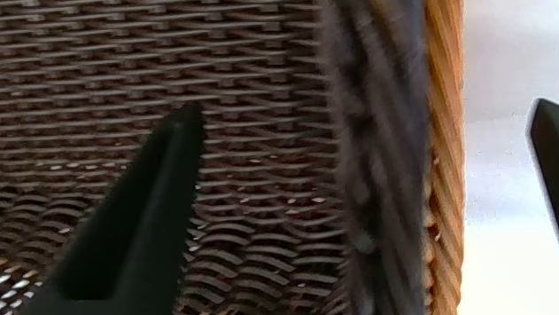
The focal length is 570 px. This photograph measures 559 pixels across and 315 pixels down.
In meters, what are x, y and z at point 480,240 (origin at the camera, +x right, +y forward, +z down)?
(0.107, 0.300, 0.044)

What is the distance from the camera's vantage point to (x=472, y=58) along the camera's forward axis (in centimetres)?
25.7

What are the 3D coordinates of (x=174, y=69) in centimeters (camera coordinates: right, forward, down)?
(-4.6, 25.9, -4.0)

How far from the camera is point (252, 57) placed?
0.246 m

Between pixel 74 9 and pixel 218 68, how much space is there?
0.235ft

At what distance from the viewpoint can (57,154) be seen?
296mm

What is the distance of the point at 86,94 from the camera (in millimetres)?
277

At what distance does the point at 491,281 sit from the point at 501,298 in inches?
0.50

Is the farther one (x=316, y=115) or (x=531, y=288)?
(x=531, y=288)

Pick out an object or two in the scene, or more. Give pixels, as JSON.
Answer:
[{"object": "orange basket", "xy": [440, 90]}]

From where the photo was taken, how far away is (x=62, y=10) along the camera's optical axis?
0.866ft

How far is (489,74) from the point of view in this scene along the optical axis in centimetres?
25.7

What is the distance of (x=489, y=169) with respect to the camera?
0.278 m

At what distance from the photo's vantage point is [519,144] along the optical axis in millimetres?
265

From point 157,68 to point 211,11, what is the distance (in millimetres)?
39

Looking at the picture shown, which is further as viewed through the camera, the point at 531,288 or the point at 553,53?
the point at 531,288
